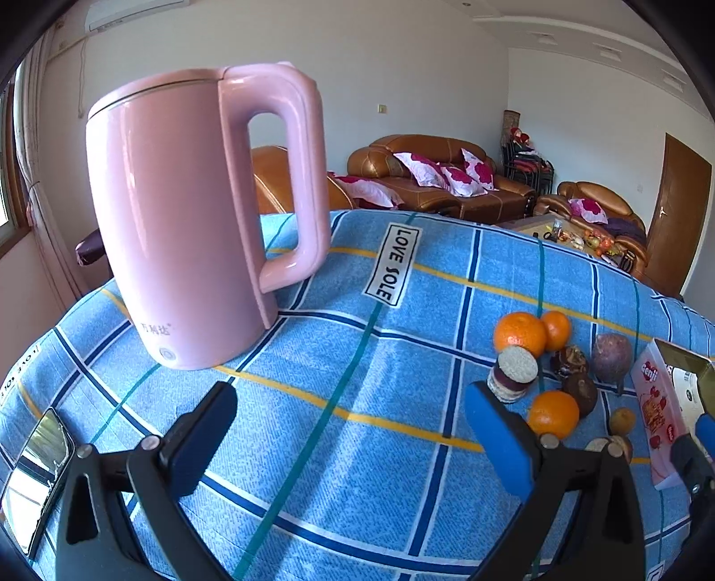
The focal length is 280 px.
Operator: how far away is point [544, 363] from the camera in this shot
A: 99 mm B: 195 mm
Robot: B
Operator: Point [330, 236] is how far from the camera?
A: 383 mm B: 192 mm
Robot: B
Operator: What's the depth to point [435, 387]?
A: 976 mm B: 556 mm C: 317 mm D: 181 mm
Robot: D
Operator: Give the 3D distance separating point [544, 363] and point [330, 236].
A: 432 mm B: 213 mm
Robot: B
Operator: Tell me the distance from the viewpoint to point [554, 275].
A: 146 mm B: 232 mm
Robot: B
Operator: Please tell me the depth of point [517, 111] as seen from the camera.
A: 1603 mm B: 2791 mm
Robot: B
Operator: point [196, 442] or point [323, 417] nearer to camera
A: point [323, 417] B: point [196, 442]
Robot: B
